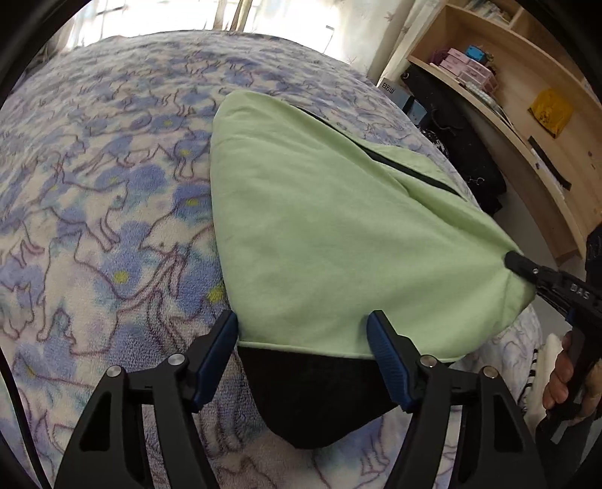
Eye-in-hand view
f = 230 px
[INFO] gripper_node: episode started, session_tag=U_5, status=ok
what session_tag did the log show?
U_5
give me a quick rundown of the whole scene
A light green fabric item with a dark zipper and a black bottom section is lying on a fuzzy patterned blanket. The camera's gripper jaws are at the bottom, and a second gripper comes in from the right. Behind are sheer curtains and a wooden desk or shelf with some clutter.
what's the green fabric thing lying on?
It's lying on a fuzzy blanket with a blue and purple print.
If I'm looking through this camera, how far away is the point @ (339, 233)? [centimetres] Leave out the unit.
14.9
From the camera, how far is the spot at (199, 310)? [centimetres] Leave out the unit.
14.8
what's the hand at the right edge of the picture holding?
a black gripper tool
